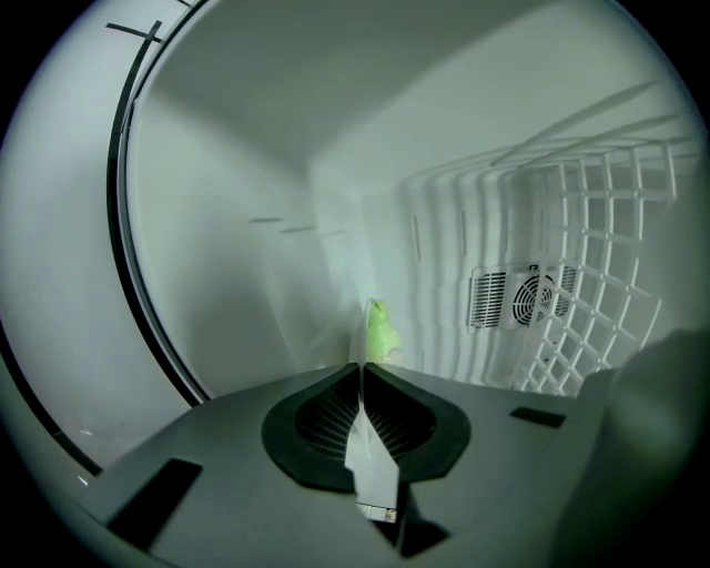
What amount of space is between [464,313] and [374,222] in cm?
18.3

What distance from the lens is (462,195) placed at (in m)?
0.169

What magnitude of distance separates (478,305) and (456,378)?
6.09 inches

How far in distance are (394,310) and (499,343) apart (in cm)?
19.0

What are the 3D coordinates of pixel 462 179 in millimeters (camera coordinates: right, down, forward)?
(123, -120, 160)

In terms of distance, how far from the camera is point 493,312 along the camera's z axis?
206mm

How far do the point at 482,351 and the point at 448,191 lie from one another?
0.252 meters

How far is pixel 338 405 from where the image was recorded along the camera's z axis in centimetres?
8.2

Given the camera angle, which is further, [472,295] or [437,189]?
[472,295]

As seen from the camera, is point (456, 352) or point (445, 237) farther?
point (456, 352)

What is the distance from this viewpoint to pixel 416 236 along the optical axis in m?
0.200

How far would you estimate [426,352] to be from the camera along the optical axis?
25.5cm

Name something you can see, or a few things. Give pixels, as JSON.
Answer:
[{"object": "fan grille", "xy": [523, 297]}, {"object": "green stem", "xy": [381, 331]}]

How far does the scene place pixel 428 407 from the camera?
0.054 m

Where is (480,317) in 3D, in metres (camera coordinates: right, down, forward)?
(0.184, 0.055, 0.214)

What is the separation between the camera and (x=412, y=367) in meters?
0.269

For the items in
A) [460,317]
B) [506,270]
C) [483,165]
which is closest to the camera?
[483,165]

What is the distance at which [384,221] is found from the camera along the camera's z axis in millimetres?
201
